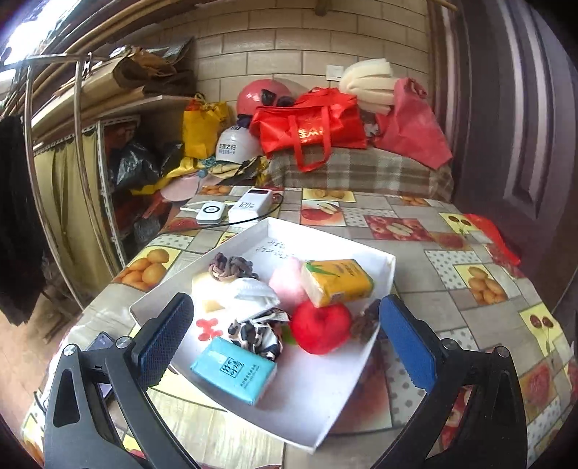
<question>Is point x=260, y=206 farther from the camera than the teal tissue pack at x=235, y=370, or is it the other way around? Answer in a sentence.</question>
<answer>Point x=260, y=206, it's more distant.</answer>
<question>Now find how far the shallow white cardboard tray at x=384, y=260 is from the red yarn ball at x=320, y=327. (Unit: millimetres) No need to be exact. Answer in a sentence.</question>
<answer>They're about 182 mm apart.</answer>
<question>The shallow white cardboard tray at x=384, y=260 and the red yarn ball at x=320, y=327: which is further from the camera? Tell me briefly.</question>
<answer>The shallow white cardboard tray.</answer>
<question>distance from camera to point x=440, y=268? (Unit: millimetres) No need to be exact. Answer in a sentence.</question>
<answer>The depth is 355 mm.</answer>
